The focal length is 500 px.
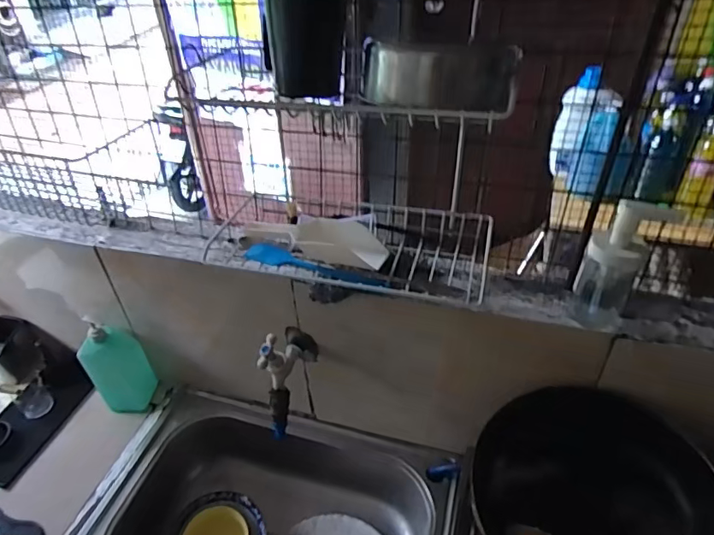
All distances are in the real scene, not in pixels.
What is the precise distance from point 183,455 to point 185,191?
1.732ft

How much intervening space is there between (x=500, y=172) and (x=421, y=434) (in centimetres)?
54.8

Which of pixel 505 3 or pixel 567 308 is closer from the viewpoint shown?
pixel 505 3

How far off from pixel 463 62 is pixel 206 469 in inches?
36.43

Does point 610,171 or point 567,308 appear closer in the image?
point 610,171

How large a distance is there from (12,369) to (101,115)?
65.1 centimetres

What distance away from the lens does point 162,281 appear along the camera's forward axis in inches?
39.18

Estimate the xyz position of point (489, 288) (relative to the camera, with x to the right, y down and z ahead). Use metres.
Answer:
(0.186, 0.030, 0.726)

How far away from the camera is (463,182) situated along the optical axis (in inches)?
26.37

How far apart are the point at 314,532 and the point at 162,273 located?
58.4cm

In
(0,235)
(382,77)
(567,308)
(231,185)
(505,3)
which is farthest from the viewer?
(0,235)

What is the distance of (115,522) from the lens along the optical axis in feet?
2.75

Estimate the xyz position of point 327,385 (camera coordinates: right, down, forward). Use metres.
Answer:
(-0.057, 0.221, 0.931)

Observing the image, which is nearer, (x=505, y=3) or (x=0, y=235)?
(x=505, y=3)

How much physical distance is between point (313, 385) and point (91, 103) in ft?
2.01

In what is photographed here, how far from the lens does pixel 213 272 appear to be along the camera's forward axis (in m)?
1.11

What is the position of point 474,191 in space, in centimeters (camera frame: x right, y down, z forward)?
(15.3, -10.1, 67.6)

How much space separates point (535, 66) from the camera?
58.4 cm

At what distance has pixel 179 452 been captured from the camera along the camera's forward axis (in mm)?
974

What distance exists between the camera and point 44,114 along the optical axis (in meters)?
0.83

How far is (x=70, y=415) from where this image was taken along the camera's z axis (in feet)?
3.31

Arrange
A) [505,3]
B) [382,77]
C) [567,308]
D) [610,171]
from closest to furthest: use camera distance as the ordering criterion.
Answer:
[382,77]
[505,3]
[610,171]
[567,308]

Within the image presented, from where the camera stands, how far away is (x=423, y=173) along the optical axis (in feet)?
2.25
